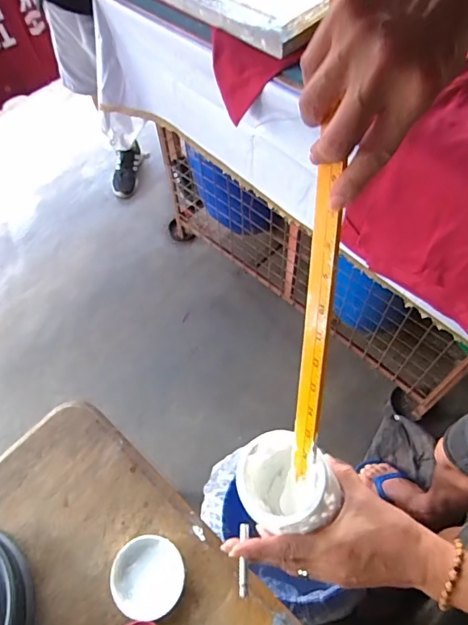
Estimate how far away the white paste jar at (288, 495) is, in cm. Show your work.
Edge pixels: (235, 482), (339, 483)
True span ≈ 10.8 cm
Apparent span = sqrt((339 - 235)^2 + (483 - 482)^2) = 104 px
Focal length ≈ 460 px
Depth = focal length * true span / apparent span = 460 * 10.8 / 104 = 47.8 cm
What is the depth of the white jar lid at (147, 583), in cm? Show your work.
Edge pixels: (147, 534), (147, 621)
True span ≈ 11.1 cm
Apparent span = 621 - 534 = 87 px
Depth = focal length * true span / apparent span = 460 * 11.1 / 87 = 58.7 cm
